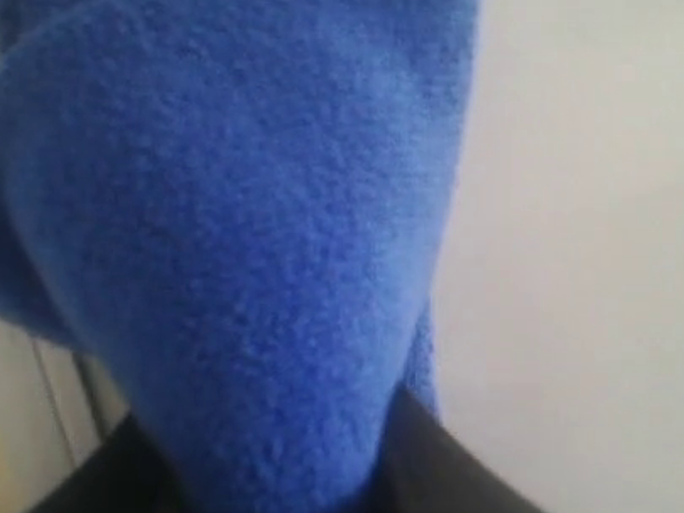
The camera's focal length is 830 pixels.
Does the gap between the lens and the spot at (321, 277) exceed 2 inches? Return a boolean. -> true
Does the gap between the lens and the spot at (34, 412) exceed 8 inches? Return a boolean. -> false
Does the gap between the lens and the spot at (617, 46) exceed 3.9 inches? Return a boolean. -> true
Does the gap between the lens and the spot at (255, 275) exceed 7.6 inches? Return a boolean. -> false
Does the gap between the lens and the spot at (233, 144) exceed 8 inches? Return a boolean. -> false
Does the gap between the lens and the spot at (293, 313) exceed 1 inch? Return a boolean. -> true
